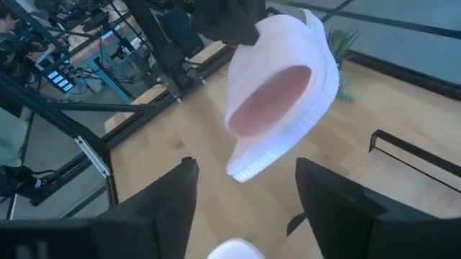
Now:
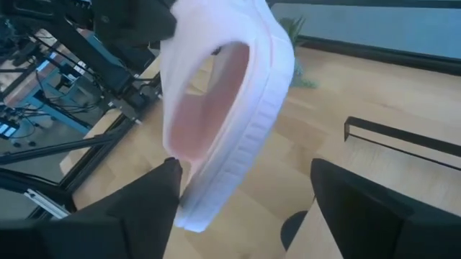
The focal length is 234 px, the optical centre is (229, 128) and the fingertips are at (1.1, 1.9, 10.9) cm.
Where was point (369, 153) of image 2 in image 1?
[390, 168]
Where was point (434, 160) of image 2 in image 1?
[452, 186]
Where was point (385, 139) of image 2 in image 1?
[409, 157]
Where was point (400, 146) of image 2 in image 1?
[422, 167]
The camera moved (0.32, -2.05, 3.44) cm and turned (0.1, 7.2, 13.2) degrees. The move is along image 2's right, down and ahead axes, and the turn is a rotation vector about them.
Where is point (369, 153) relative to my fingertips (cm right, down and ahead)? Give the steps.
Match in image 1: (390, 168)
Lens distortion: small
Without the rotation = (390, 168) rotated by (-0.1, -7.2, -13.2) degrees = (355, 134)
Disparity in y = 134 − 153 = -19 px
Pixels from centre = 134 − 128 = 6 px
Depth = (focal length × move down − pixels from centre × move ahead) ÷ disparity = (234 × (-2.05) − 6 × 3.44) ÷ (-19) = (-479.7 − 20.64) ÷ (-19) = -500.34 ÷ (-19) = 26.3 cm
Right of the camera ≈ 15.9 cm
Down from the camera ≈ 2.9 cm
Offset = (right, down, depth) − fingertips = (15.9, 2.9, 26.3) − (1.1, 1.9, 10.9) = (14.8, 1.0, 15.4) cm
Between the fingers? no
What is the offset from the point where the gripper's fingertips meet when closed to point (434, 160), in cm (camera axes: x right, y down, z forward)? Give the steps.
Match in image 1: (452, 186)
Lens distortion: small
Without the rotation = (452, 186) rotated by (-0.1, -7.2, -13.2) degrees = (408, 137)
Disparity in x = 408 − 434 = -26 px
Pixels from centre = 408 − 229 = 179 px
Depth = (focal length × move right − pixels from centre × move ahead) ÷ disparity = (234 × 0.32 − 179 × 3.44) ÷ (-26) = (74.88 − 615.76) ÷ (-26) = -540.88 ÷ (-26) = 20.8 cm
Right of the camera ≈ 18.5 cm
Down from the camera ≈ 2.9 cm
Offset = (right, down, depth) − fingertips = (18.5, 2.9, 20.8) − (1.1, 1.9, 10.9) = (17.4, 1.0, 9.9) cm
Between the fingers? no
